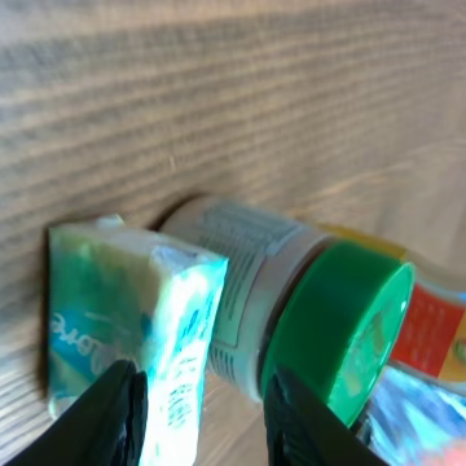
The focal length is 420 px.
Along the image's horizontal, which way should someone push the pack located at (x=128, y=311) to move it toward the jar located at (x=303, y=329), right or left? Right
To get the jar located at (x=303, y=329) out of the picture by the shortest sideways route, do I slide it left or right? Right
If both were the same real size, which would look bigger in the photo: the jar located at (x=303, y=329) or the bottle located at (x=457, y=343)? The jar
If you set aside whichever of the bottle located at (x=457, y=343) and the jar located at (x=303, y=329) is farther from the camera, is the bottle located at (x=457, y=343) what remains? No
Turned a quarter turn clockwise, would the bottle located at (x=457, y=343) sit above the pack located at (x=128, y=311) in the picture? No
